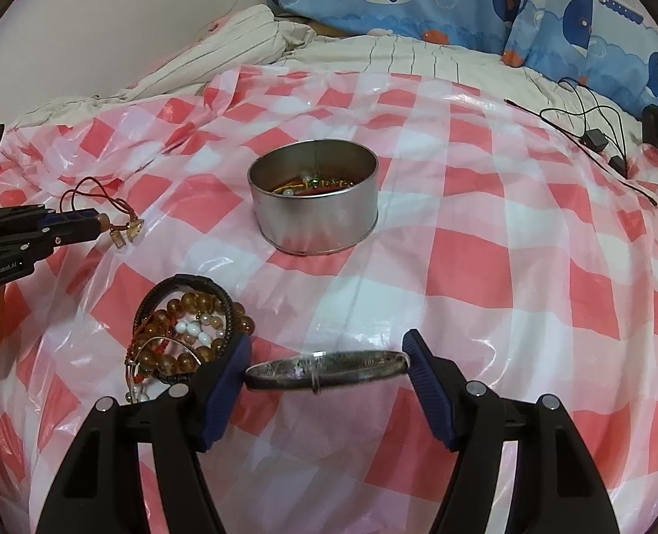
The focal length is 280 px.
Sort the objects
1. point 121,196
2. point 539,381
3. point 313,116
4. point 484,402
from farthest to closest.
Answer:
point 313,116 → point 121,196 → point 539,381 → point 484,402

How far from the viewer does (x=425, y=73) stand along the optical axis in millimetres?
478

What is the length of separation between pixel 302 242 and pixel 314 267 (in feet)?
0.062

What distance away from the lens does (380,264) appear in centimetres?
17.1

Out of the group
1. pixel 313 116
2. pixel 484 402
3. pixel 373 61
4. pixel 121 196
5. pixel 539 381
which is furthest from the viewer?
pixel 373 61

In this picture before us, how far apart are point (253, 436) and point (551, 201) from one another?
0.288 meters

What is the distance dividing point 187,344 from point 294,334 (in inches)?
2.71

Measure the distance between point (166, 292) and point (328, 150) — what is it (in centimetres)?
17.7

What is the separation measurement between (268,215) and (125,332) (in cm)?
13.6

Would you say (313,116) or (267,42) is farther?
(267,42)

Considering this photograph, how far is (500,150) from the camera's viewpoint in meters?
0.260

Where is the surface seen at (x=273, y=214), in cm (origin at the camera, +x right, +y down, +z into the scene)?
(-3.8, -3.6, 18.3)

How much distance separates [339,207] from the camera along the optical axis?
0.172m

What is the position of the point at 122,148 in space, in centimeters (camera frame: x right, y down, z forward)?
(-32.8, -18.9, 31.5)

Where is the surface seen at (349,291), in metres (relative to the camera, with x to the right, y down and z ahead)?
(0.012, 0.014, 0.161)

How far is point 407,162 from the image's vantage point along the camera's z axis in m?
0.255

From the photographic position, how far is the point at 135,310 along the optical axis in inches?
6.38

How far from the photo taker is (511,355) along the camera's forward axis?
120mm

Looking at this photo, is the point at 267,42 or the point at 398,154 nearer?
the point at 398,154

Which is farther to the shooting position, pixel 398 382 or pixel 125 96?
pixel 125 96

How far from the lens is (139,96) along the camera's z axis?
422mm

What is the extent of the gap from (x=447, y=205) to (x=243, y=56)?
2.194ft

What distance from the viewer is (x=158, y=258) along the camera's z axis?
18.5cm
